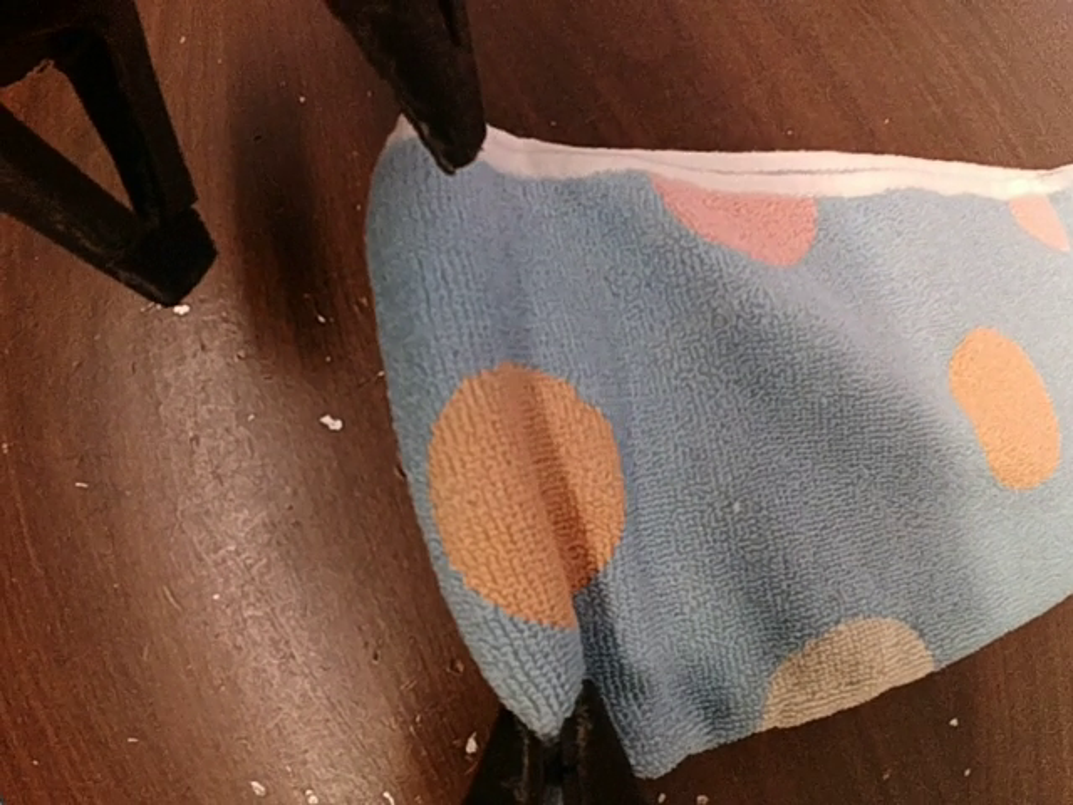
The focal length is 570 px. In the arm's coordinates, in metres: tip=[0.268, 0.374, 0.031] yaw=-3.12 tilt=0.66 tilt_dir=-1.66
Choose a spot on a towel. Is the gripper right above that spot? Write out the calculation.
Towel: pixel (731, 410)
Where the gripper would land: (546, 680)
Gap right in the picture ≈ 0.039 m
Gap up in the picture ≈ 0.056 m
Picture right, in the arm's axes = (cos(yaw), sin(yaw)) = (cos(-3.12), sin(-3.12)) = (-1.000, -0.022)
Picture up, in the arm's axes = (-sin(yaw), cos(yaw)) = (0.022, -1.000)
Move = gap right × picture right + gap up × picture up = 0.039 × (-1.000, -0.022) + 0.056 × (0.022, -1.000) = (-0.038, -0.057) m
Goal = tip + move = (0.268, 0.374) + (-0.038, -0.057) = (0.230, 0.317) m
Distance to move = √((-0.038)² + (-0.057)²) = 0.069 m
Lined up (within 0.02 m)? 0.069 ≥ 0.02, so no
